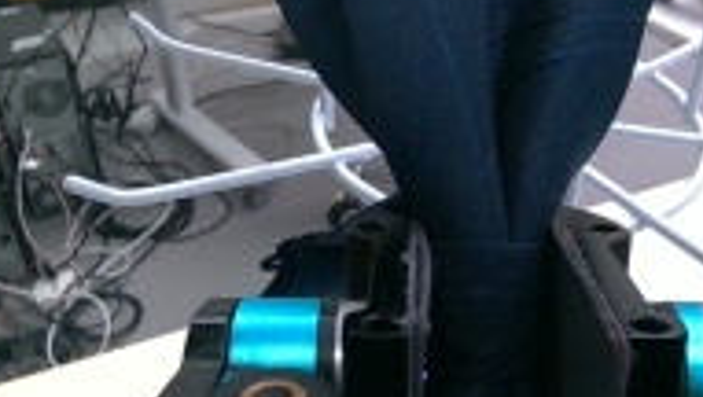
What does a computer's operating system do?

It manages the computer's hardware and lets other programs run.

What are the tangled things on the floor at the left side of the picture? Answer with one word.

Cables

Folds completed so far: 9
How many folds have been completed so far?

9 folds

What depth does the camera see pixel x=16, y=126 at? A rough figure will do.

1.6m

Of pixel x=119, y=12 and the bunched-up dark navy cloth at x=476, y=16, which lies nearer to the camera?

The bunched-up dark navy cloth at x=476, y=16

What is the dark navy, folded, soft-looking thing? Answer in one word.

Cloth

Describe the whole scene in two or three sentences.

A black gripper with bright blue parts has its two jaws on either side of a gathered piece of dark navy fabric, above a pale surface. Behind it are white metal bars and a grey floor. On the left, a dark computer case sits among a mess of black and white cables.

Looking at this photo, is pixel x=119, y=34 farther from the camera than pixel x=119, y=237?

Yes

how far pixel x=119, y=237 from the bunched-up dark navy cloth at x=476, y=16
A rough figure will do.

1.6m

